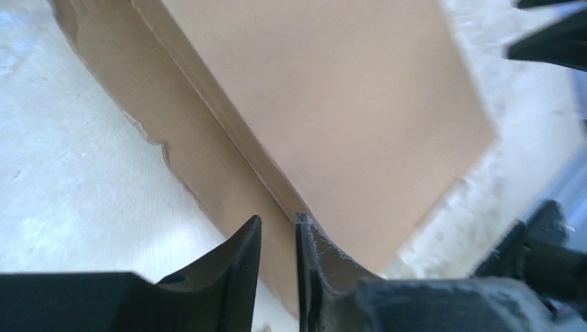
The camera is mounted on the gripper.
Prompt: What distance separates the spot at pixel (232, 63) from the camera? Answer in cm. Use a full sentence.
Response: The spot at pixel (232, 63) lies at roughly 15.8 centimeters from the camera.

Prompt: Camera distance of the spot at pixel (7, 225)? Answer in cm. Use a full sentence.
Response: The camera is separated from the spot at pixel (7, 225) by 16.9 centimeters.

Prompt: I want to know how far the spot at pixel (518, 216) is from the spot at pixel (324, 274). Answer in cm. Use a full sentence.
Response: The vector from the spot at pixel (518, 216) to the spot at pixel (324, 274) has a length of 42.2 centimeters.

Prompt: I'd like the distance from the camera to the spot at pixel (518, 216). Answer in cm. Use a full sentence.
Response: Along the camera's viewing axis, the spot at pixel (518, 216) is 38.6 centimeters out.

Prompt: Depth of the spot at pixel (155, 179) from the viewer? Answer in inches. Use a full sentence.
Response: The distance from the camera to the spot at pixel (155, 179) is 7.9 inches.

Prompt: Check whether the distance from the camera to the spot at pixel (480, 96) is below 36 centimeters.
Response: Yep

